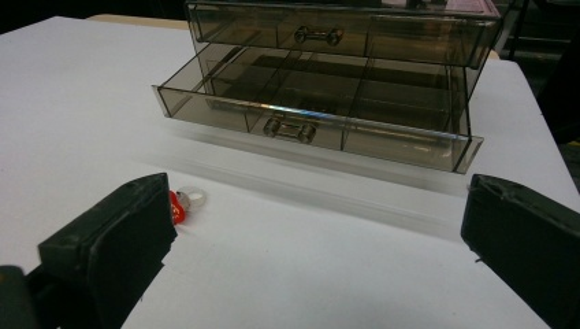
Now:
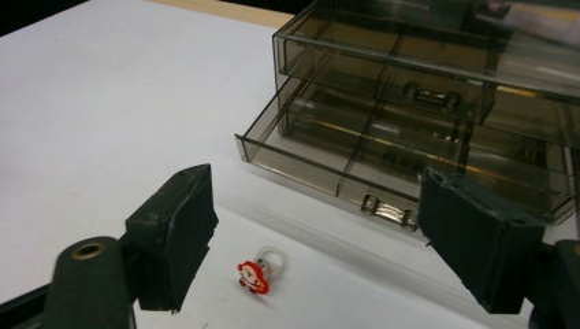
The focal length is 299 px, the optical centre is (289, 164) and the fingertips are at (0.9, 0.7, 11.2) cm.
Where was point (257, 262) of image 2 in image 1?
[175, 194]
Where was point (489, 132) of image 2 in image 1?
[385, 66]
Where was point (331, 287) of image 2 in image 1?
[247, 212]
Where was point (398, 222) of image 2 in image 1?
[296, 137]
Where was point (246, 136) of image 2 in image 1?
[164, 85]
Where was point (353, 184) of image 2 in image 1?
[259, 115]
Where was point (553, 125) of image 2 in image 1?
[436, 47]
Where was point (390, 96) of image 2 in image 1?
[288, 43]
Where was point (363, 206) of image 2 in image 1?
[264, 127]
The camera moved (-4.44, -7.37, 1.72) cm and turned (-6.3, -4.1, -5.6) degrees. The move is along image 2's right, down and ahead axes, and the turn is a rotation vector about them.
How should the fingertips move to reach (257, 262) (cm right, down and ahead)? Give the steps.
In image 1: (175, 194)
Lens distortion: small
Without the rotation = (175, 194) rotated by (6.3, 4.1, 5.6) degrees = (198, 151)
Shift in y = 151 − 262 = -111 px
Pixels from centre = 151 − 164 = -13 px
Depth = (focal length × move down − pixels from centre × move ahead) / shift = (299 × (-7.37) − (-13) × 1.72) / (-111) = (-2203.63 − (-22.36)) / (-111) = -2181.27 / (-111) = 19.7 cm
Right of the camera = (x − centre x) × depth / focal length = (257 − 289) × 19.7 / 299 = -2.1 cm
Down from the camera = (y − centre y) × depth / focal length = (262 − 164) × 19.7 / 299 = 6.5 cm
From the fingertips = (right, down, depth) − fingertips = (-2.1, 6.5, 19.7) − (0.9, 0.7, 11.2) = (-3.0, 5.8, 8.5) cm
Between the fingers? no
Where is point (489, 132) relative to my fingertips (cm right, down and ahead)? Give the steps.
In image 1: (385, 66)
Lens distortion: small
Without the rotation = (385, 66) rotated by (6.3, 4.1, 5.6) degrees = (425, 37)
Shift in y = 37 − 132 = -95 px
Pixels from centre = 37 − 164 = -127 px
Depth = (focal length × move down − pixels from centre × move ahead) / shift = (299 × (-7.37) − (-127) × 1.72) / (-95) = (-2203.63 − (-218.44)) / (-95) = -1985.19 / (-95) = 20.9 cm
Right of the camera ≈ 14.2 cm
Down from the camera ≈ -2.2 cm
From the fingertips = (right, down, depth) − fingertips = (14.2, -2.2, 20.9) − (0.9, 0.7, 11.2) = (13.3, -2.9, 9.7) cm
Between the fingers? no
